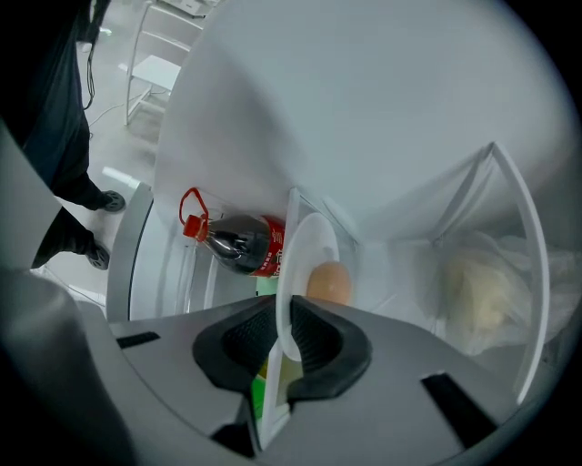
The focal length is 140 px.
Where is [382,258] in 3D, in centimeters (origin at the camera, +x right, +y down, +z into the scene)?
(21.9, 6.8, 29.2)

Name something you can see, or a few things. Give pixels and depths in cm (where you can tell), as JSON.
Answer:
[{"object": "egg", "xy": [328, 281], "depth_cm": 13.6}, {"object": "dark cola bottle", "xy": [239, 247], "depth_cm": 17.7}, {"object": "plate", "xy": [313, 244]}, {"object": "pale bag", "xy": [475, 291]}]

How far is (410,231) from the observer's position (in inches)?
8.47

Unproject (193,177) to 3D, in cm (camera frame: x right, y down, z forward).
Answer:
(-12.2, -6.6, 14.5)

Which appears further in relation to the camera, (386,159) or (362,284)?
(362,284)

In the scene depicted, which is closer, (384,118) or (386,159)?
(384,118)

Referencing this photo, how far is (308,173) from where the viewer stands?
125mm

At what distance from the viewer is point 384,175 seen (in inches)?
4.32

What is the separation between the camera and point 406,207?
14.9cm

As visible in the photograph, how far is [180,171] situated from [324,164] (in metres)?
0.166

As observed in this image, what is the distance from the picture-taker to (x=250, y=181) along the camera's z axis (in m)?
0.145

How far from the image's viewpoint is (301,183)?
0.140 m

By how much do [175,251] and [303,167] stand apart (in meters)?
0.353

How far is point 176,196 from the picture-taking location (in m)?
0.191

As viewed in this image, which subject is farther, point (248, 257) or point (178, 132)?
point (248, 257)

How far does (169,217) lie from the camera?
0.270 metres

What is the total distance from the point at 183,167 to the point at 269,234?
0.142 m
